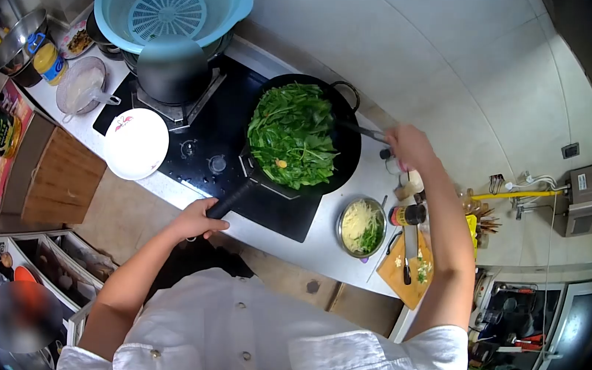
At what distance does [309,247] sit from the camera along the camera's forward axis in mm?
691

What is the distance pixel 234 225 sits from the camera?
0.649m

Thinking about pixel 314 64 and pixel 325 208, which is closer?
pixel 314 64

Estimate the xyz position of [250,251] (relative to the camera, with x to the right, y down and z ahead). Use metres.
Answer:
(-0.275, 0.408, 1.317)

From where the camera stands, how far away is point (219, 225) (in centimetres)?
41.2

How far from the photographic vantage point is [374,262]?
0.789 metres

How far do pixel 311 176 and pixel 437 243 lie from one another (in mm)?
360

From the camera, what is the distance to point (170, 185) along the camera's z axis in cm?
55.3

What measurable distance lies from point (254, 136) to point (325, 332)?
17.92 inches

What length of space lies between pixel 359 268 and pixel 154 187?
722 millimetres

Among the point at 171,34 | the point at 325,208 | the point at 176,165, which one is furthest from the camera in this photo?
the point at 325,208

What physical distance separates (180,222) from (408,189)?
812 mm

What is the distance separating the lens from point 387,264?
31.90 inches

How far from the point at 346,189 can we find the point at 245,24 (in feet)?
2.166

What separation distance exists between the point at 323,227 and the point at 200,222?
0.429 meters

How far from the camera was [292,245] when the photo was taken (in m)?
0.676

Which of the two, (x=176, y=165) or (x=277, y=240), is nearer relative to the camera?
(x=176, y=165)

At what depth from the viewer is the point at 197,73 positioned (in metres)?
0.460

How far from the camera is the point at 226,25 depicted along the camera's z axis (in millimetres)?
350

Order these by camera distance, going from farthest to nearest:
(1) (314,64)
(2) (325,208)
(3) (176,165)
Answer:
(2) (325,208)
(1) (314,64)
(3) (176,165)

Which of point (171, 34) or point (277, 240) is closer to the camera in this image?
point (171, 34)

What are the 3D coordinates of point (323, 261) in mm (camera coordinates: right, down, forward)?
(89, 249, 711)

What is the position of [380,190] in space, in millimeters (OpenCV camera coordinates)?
(331, 26, 849)
